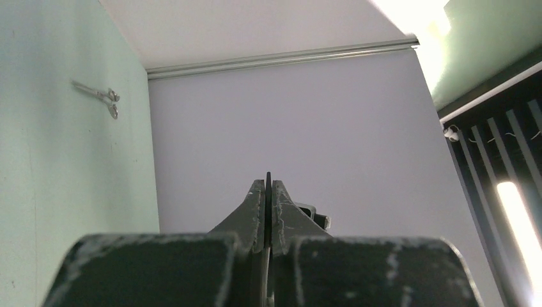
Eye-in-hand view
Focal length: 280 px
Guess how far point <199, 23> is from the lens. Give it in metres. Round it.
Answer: 0.70
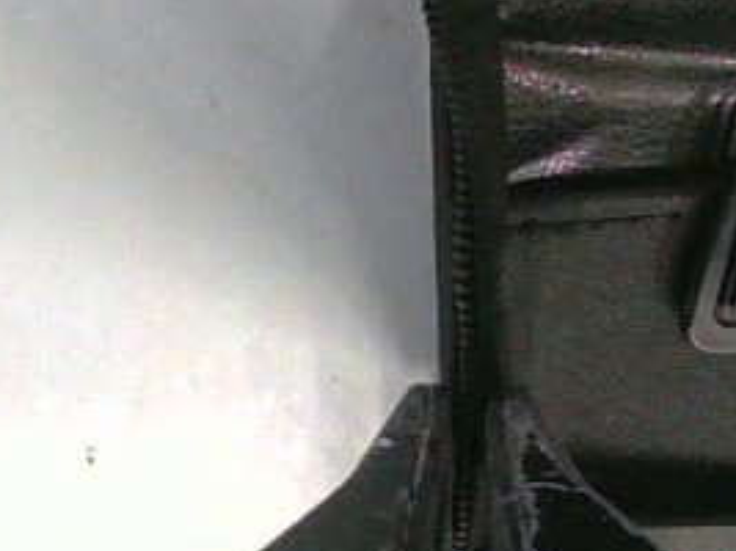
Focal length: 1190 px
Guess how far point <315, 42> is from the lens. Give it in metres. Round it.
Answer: 0.14
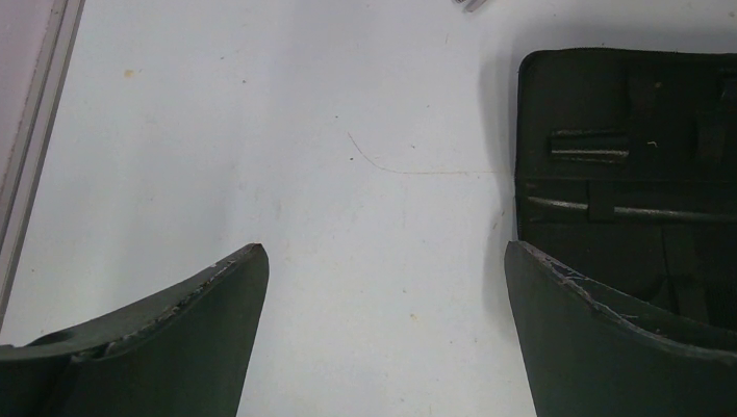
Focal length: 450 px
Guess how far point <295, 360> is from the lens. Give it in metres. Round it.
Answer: 0.31
